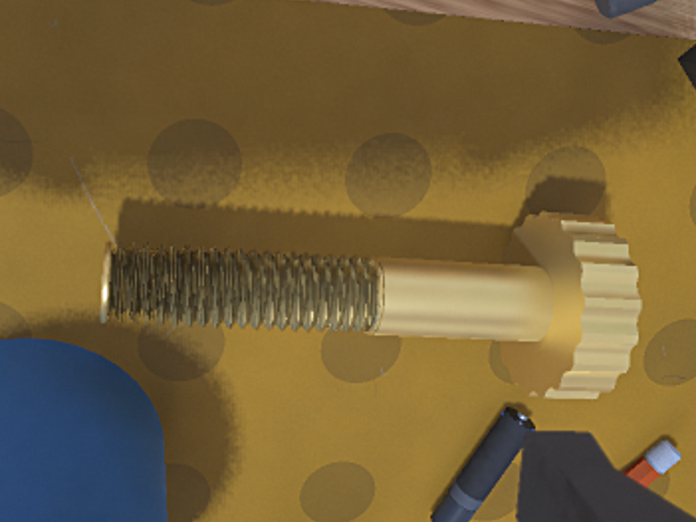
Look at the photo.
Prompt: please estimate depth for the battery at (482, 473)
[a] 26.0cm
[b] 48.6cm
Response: a

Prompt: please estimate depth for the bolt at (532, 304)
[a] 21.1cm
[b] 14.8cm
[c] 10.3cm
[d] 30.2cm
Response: a

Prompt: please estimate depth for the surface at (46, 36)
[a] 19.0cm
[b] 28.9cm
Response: a

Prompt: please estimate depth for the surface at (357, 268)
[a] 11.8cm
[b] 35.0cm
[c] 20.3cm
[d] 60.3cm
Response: c

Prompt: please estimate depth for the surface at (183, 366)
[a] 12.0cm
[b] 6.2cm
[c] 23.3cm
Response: c

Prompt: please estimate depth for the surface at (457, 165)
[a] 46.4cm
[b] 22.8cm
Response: b

